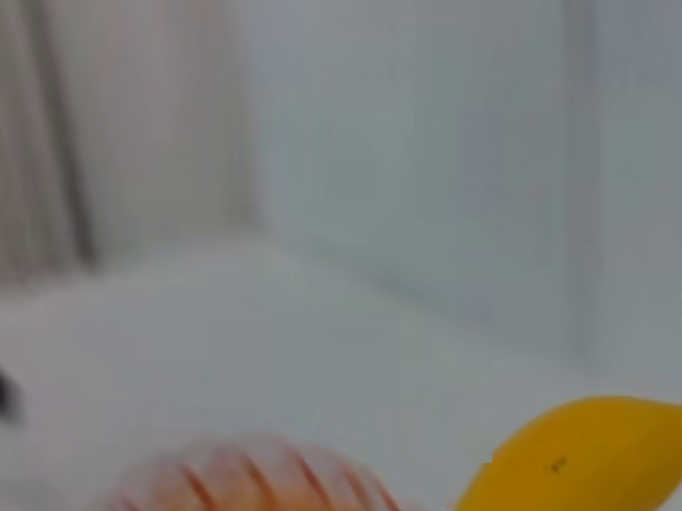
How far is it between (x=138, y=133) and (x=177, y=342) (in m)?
0.56

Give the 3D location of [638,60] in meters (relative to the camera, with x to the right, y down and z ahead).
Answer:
(0.169, -0.111, 0.511)

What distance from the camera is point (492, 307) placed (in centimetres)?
66.5

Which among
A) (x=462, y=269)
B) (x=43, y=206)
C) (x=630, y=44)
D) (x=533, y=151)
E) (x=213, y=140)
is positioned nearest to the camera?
(x=630, y=44)

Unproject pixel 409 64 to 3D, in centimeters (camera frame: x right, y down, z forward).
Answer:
(5.3, -14.6, 68.2)

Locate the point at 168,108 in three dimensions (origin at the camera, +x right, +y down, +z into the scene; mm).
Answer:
(-216, -184, 1102)

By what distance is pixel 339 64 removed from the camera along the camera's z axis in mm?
764

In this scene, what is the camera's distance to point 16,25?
125.8cm

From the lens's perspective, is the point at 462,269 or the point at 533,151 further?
the point at 462,269

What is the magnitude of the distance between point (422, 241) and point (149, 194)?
611 mm

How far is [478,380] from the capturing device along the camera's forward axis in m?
0.64

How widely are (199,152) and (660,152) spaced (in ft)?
2.15

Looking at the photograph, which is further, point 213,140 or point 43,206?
point 43,206

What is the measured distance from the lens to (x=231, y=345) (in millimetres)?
710

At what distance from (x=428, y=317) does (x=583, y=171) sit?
219mm

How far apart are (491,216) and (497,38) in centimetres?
12.6

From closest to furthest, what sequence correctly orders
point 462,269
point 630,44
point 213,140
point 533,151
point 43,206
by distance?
point 630,44 → point 533,151 → point 462,269 → point 213,140 → point 43,206

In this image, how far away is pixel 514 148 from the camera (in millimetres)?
608

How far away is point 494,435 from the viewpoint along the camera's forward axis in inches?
21.97

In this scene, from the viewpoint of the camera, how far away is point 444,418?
0.58 m

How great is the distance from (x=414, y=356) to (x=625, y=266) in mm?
187

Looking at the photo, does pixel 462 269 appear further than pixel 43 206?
No

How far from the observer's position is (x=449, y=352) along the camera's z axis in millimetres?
682
